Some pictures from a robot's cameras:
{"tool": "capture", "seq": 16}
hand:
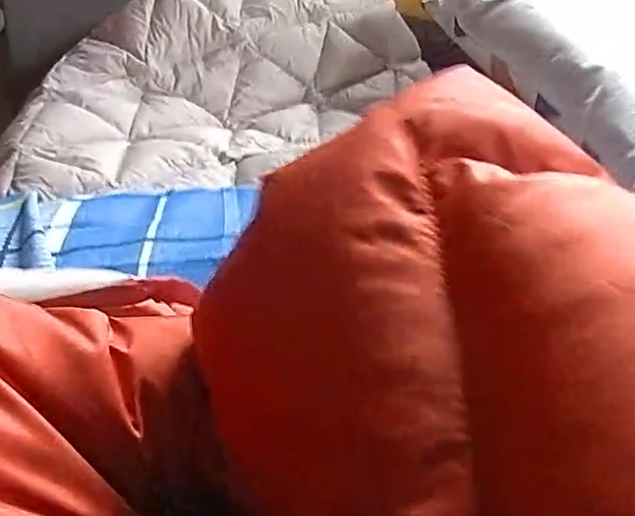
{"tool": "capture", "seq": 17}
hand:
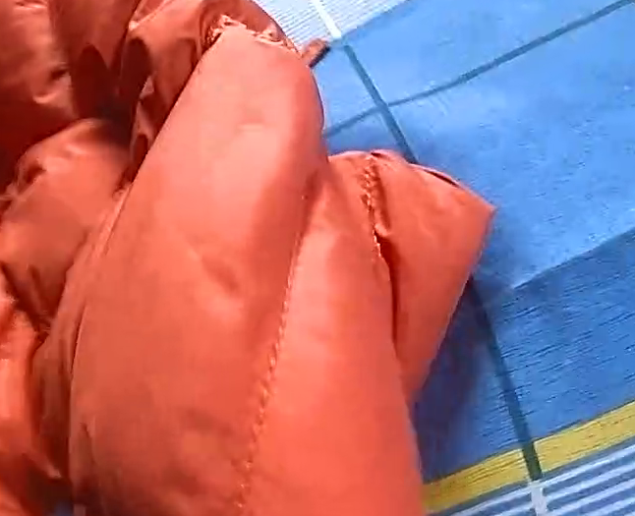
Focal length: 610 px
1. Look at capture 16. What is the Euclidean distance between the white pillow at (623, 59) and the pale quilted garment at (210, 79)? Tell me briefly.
Roughly 40.2 centimeters.
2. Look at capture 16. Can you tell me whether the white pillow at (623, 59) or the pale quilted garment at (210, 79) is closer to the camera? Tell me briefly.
It looks like the white pillow is nearer.
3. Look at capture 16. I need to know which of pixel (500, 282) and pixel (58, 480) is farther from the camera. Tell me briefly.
Probably pixel (58, 480).
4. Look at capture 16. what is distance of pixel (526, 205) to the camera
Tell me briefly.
It's roughly 7.4 centimeters from the lens.
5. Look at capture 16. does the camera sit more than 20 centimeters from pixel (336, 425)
No
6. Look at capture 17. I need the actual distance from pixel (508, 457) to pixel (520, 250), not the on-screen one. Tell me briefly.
My estimate is 4.9 centimeters.
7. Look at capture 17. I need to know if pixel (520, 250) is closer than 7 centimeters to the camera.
No
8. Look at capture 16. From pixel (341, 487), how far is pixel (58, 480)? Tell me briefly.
~5.2 centimeters
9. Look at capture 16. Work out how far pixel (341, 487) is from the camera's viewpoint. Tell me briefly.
I'd estimate 7.4 centimeters.
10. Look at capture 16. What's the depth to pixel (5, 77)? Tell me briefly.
The camera is 73.7 centimeters from pixel (5, 77).
